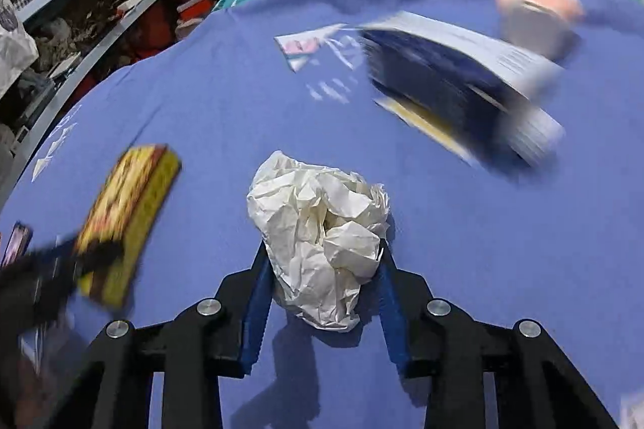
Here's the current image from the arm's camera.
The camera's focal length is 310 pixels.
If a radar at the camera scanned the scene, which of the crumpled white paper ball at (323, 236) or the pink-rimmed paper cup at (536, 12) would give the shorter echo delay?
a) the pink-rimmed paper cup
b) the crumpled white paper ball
b
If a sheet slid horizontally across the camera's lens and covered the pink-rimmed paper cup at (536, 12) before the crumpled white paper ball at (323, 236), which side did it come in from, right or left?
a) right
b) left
a
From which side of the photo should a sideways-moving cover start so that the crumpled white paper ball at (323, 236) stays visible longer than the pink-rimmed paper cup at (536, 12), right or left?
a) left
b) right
b
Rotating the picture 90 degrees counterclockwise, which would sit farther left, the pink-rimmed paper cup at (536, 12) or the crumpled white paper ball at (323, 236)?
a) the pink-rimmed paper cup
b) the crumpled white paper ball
a
